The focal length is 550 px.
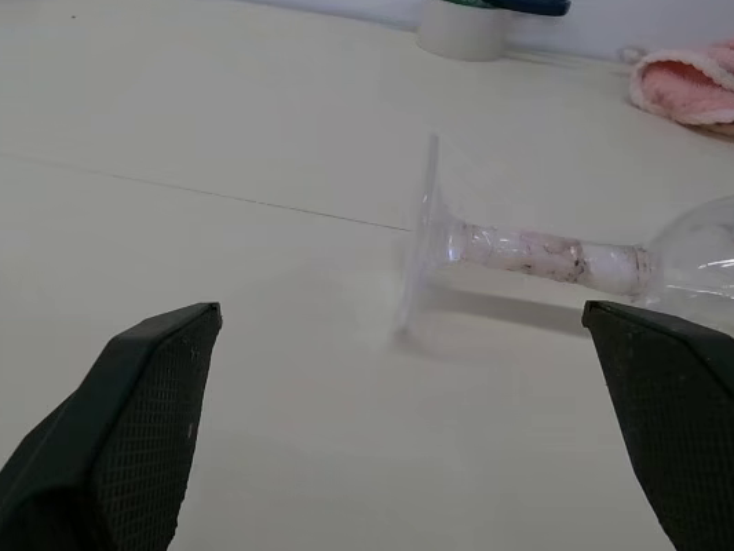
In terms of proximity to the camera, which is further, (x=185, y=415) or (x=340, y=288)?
(x=340, y=288)

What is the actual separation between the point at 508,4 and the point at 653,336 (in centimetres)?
47.2

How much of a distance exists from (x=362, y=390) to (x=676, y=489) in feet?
0.373

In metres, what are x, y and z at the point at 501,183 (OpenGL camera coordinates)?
(0.075, 0.051, -0.308)

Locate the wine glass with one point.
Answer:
(562, 256)

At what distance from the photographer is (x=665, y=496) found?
79 millimetres

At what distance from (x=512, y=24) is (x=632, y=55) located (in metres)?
0.121

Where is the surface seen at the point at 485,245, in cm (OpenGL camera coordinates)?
(4.2, 1.1, -19.7)

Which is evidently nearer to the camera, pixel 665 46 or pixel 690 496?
pixel 690 496

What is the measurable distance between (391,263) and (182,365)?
0.160 m

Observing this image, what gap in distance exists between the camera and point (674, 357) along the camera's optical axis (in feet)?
0.254

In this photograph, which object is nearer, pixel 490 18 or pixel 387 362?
pixel 387 362

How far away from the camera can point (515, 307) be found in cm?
22.0

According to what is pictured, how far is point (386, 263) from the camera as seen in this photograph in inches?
9.28

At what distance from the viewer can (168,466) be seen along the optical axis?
7.4 centimetres

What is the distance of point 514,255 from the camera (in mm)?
195

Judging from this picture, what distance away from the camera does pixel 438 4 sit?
477mm

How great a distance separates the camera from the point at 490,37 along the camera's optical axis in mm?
485
